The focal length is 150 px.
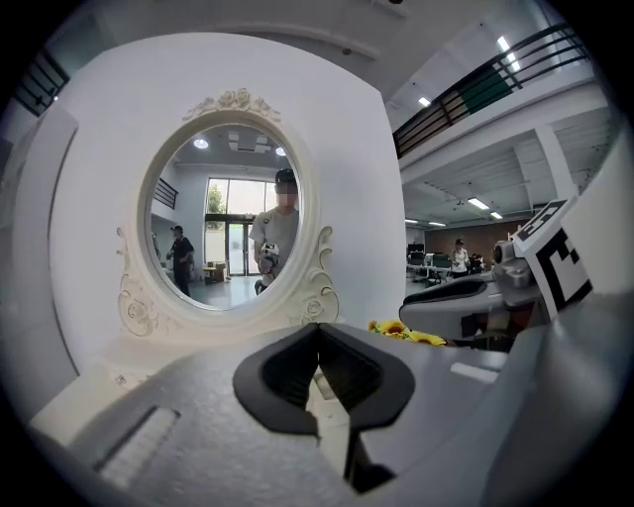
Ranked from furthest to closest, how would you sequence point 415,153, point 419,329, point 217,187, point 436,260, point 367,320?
point 436,260 → point 415,153 → point 367,320 → point 217,187 → point 419,329

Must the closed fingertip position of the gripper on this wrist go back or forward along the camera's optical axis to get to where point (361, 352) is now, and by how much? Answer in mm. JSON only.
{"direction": "back", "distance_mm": 49}

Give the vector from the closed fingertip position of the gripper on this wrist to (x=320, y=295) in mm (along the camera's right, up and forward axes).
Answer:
(4, -69, 301)

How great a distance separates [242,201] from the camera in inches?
14.84

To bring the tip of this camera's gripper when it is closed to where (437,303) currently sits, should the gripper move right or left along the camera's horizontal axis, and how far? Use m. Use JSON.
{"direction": "right", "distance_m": 0.102}

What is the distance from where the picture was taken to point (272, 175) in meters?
0.39

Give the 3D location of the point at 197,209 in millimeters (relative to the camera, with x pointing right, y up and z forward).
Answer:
(-323, 117, 337)

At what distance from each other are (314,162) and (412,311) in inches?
16.73

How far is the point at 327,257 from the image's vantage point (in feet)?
1.36

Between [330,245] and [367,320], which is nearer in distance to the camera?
[330,245]

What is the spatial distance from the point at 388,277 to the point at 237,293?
1.688 feet

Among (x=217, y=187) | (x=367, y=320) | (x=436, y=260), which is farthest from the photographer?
(x=436, y=260)

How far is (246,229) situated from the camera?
1.252 feet

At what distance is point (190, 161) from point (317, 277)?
19.81 inches

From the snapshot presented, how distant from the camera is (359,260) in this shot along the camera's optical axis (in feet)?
1.57

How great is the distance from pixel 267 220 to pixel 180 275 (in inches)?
11.32

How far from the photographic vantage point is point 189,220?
33.0cm

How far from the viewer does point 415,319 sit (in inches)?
4.94

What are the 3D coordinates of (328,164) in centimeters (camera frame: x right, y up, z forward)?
(3.9, 27.8, 43.5)

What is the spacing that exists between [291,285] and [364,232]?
0.970 ft

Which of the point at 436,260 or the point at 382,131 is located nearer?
the point at 382,131

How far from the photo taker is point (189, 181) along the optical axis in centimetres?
32.3

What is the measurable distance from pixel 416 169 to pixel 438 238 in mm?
3279

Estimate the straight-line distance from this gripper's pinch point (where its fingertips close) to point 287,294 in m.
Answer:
0.28

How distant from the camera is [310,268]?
1.297 ft

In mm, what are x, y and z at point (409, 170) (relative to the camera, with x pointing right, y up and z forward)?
(1722, 1501, 2290)

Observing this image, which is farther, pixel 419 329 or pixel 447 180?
pixel 447 180
